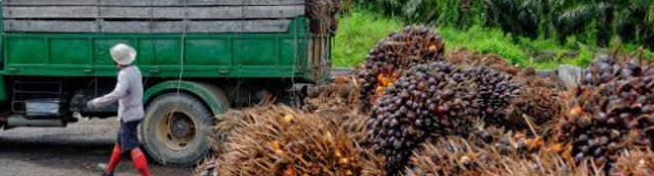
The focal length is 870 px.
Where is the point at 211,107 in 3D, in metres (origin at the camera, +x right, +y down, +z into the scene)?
(-1.23, 0.21, 9.17)

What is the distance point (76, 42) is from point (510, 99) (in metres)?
6.52

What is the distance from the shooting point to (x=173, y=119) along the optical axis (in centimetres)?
945

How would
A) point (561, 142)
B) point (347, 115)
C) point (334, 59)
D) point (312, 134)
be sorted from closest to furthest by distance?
point (561, 142) → point (312, 134) → point (347, 115) → point (334, 59)

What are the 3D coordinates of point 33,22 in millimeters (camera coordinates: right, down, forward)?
(-3210, -715, 9470)

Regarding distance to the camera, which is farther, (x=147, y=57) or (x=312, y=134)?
(x=147, y=57)

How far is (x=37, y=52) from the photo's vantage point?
9.52 meters

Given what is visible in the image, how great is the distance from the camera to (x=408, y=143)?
3728mm

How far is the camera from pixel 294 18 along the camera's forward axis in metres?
8.95

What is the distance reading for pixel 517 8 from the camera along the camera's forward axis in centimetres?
4188

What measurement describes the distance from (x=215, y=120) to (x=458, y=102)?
525 cm

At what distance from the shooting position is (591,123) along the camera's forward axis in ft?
10.4

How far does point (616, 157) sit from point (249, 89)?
261 inches

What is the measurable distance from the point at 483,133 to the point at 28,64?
711 cm

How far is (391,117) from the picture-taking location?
383cm

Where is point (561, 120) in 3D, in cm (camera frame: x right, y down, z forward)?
(89, 13, 331)

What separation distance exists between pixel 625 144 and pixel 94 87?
760cm

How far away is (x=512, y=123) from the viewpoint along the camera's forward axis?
3.98 meters

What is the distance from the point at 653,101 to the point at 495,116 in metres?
0.97

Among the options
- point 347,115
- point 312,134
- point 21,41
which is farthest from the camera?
point 21,41

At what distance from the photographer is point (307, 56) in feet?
29.7

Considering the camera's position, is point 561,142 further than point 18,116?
No

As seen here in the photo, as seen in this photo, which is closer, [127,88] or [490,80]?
[490,80]
